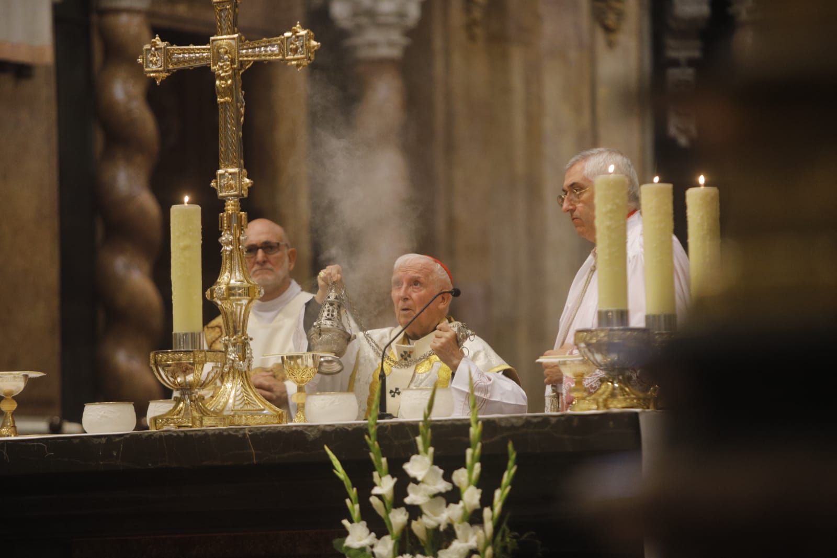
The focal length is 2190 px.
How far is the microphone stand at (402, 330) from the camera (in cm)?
565.2
